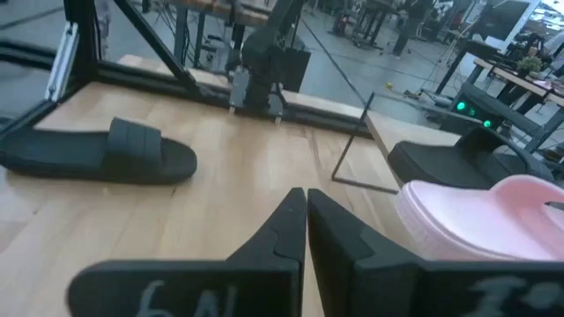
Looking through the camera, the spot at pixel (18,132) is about 14.6 inches away.
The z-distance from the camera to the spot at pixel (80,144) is 15.3 inches.
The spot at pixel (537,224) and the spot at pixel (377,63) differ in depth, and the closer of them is the spot at pixel (537,224).
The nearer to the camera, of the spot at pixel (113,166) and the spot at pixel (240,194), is the spot at pixel (113,166).
